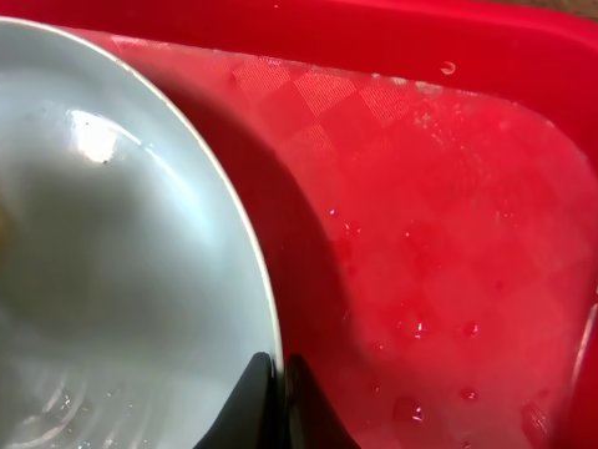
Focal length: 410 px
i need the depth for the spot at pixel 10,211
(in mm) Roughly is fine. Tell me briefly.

The camera is separated from the spot at pixel 10,211 by 118 millimetres.

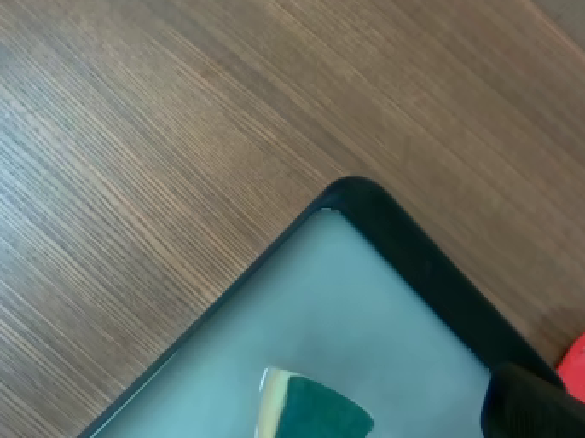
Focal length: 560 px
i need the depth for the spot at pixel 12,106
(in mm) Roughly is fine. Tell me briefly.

The camera is separated from the spot at pixel 12,106 by 294 millimetres.

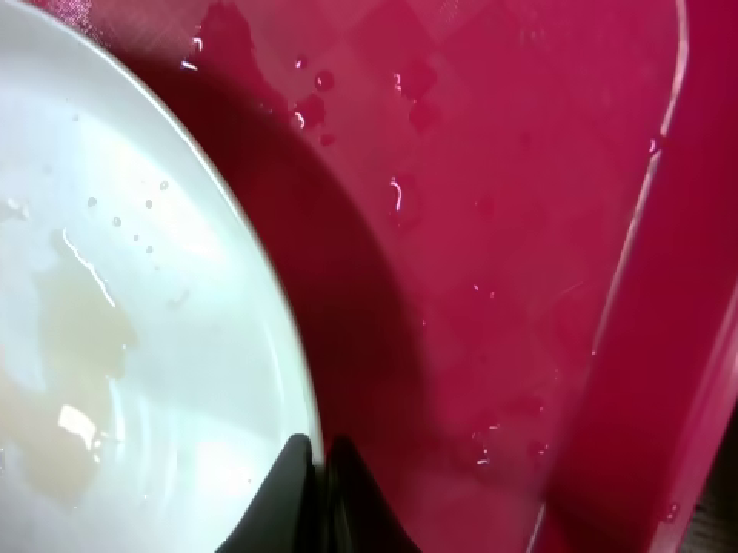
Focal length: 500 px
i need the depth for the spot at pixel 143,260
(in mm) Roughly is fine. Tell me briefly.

The camera is separated from the spot at pixel 143,260 by 104 millimetres.

